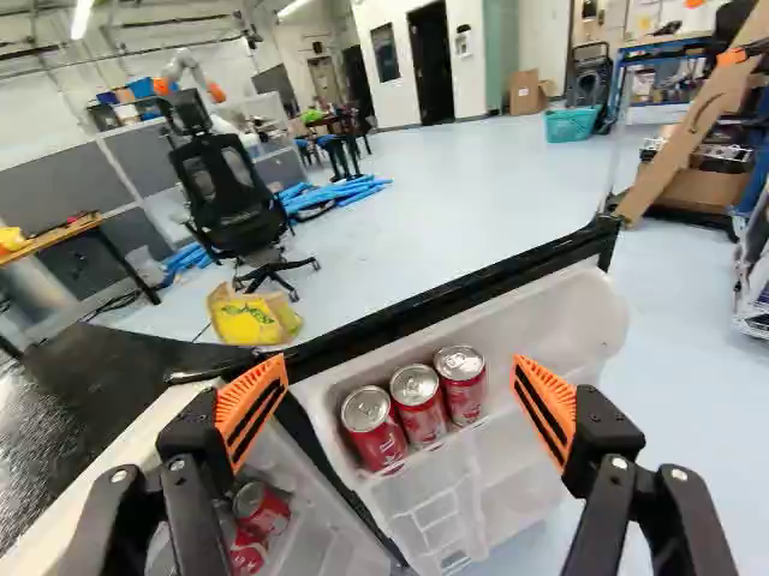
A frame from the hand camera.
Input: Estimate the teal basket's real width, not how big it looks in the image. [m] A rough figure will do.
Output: roughly 0.4 m
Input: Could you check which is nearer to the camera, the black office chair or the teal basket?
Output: the black office chair
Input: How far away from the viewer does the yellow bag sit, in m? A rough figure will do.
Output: roughly 1.5 m
